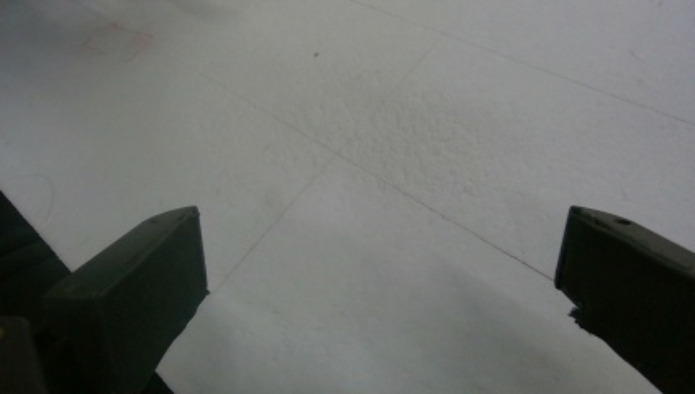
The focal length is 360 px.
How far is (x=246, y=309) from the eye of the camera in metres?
0.14

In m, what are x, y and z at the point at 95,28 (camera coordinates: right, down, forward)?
(-0.164, -0.111, 0.232)

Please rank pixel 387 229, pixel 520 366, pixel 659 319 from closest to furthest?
pixel 659 319
pixel 520 366
pixel 387 229

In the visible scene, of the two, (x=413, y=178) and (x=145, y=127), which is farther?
(x=145, y=127)

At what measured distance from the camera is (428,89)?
0.18m

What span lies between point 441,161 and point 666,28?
0.460 feet

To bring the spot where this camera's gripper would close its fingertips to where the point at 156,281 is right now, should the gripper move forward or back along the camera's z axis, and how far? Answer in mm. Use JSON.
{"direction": "back", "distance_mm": 44}

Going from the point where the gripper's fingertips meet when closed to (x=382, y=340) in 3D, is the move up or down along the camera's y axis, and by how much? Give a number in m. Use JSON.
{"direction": "down", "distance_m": 0.042}

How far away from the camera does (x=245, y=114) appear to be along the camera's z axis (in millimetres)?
181

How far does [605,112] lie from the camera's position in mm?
160

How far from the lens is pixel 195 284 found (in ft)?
0.27

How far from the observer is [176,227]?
7.5cm

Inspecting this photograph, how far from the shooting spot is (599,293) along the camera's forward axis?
7.7cm

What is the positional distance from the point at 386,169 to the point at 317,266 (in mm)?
52

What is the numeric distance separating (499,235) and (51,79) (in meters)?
0.26

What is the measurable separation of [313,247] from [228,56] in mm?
128

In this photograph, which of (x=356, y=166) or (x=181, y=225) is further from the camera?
(x=356, y=166)

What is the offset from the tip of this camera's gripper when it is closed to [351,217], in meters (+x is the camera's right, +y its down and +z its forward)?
(-0.007, 0.000, 0.037)

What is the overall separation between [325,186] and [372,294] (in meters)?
0.05

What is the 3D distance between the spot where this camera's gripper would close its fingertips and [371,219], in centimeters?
3.5

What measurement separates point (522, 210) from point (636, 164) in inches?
2.13

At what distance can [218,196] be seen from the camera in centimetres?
16.1

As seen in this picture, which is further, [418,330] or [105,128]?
[105,128]

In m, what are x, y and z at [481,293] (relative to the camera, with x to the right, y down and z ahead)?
(0.049, 0.035, 0.130)

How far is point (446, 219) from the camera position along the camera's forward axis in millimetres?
144

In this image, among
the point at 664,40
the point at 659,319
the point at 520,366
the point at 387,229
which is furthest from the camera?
the point at 664,40

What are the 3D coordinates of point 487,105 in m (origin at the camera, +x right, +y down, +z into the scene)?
(0.067, -0.044, 0.168)
